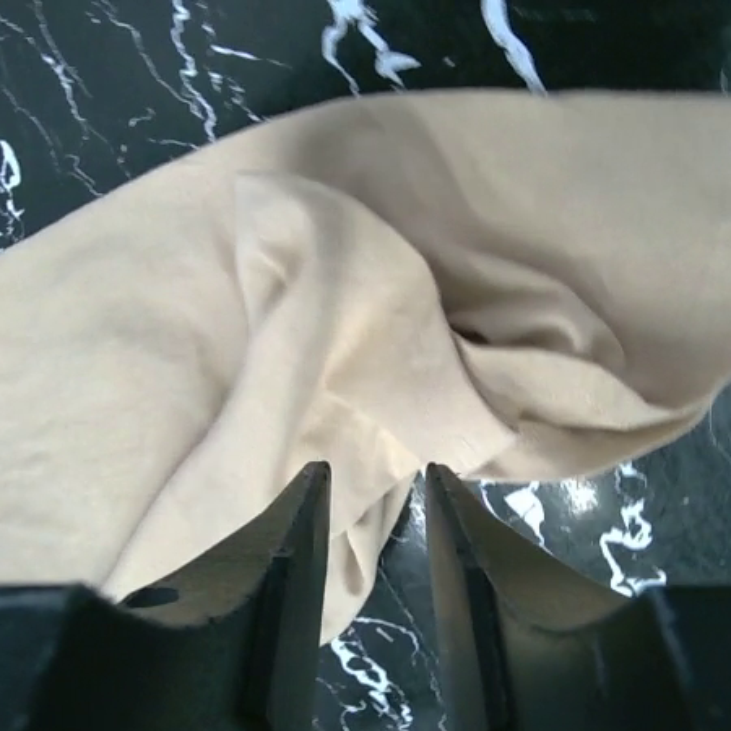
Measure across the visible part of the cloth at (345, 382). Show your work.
Real span ≈ 22.8 cm
Opposite edges: (345, 101), (345, 626)
Span in the image = 626 - 101 = 525 px
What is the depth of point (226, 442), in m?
0.267
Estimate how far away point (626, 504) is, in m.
0.249
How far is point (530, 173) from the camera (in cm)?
20.8
